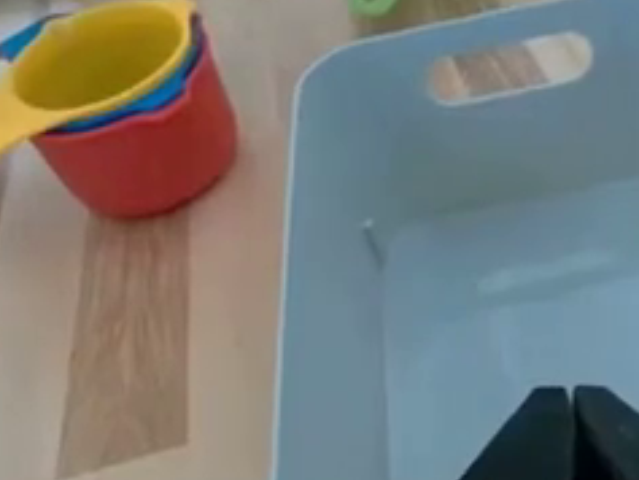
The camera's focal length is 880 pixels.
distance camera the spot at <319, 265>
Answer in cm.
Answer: Estimated at 26.3 centimeters.
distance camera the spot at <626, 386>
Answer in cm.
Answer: Estimated at 26.3 centimeters.
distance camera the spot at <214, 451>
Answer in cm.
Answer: Estimated at 30.2 centimeters.
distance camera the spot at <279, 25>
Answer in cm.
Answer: Estimated at 49.4 centimeters.
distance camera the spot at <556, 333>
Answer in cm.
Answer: Estimated at 28.8 centimeters.
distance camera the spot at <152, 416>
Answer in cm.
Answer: Estimated at 32.2 centimeters.
